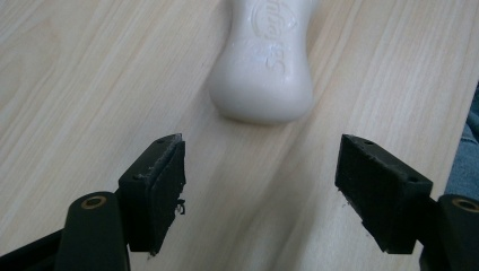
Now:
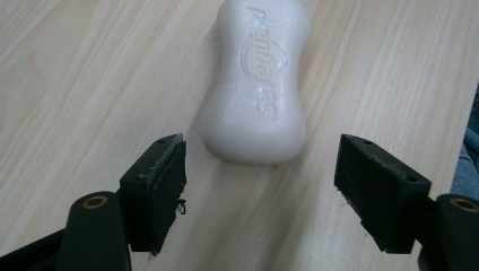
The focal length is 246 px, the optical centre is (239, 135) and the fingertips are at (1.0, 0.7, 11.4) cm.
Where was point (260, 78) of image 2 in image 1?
[269, 36]
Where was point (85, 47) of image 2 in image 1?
[100, 13]
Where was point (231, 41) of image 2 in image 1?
[242, 3]
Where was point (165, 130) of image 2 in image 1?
[175, 91]
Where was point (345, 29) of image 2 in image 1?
[353, 2]
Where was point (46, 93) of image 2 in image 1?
[61, 55]
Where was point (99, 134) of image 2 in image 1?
[111, 95]
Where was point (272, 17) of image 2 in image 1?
out of view
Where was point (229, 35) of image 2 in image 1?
out of view
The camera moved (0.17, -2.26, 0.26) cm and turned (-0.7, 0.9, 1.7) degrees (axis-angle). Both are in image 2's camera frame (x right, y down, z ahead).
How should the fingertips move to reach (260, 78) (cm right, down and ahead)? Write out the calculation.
In image 1: (269, 36)
Lens distortion: small
Corrected for the turn = (269, 36) rotated by (0.7, -0.9, -1.7) degrees = (262, 32)
Shift in y = 32 - 78 = -46 px
Pixels from centre = 32 - 135 = -103 px
Depth = (focal length * move down - pixels from centre * move ahead) / shift = (246 * (-2.26) - (-103) * 0.26) / (-46) = (-555.96 - (-26.78)) / (-46) = -529.18 / (-46) = 11.5 cm
Right of the camera = (x - centre x) * depth / focal length = (260 - 239) * 11.5 / 246 = 1.0 cm
Down from the camera = (y - centre y) * depth / focal length = (78 - 135) * 11.5 / 246 = -2.7 cm
From the fingertips = (right, down, depth) - fingertips = (1.0, -2.7, 11.5) - (1.0, 0.7, 11.4) = (0.0, -3.4, 0.1) cm
Between the fingers? no
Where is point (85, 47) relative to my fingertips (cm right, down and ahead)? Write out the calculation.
In image 1: (100, 13)
Lens distortion: small
Corrected for the turn = (100, 13) rotated by (0.7, -0.9, -1.7) degrees = (90, 12)
Shift in y = 12 - 47 = -35 px
Pixels from centre = 12 - 135 = -123 px
Depth = (focal length * move down - pixels from centre * move ahead) / shift = (246 * (-2.26) - (-123) * 0.26) / (-35) = (-555.96 - (-31.98)) / (-35) = -523.98 / (-35) = 15.0 cm
Right of the camera = (x - centre x) * depth / focal length = (85 - 239) * 15.0 / 246 = -9.4 cm
Down from the camera = (y - centre y) * depth / focal length = (47 - 135) * 15.0 / 246 = -5.4 cm
From the fingertips = (right, down, depth) - fingertips = (-9.4, -5.4, 15.0) - (1.0, 0.7, 11.4) = (-10.4, -6.1, 3.6) cm
Between the fingers? no
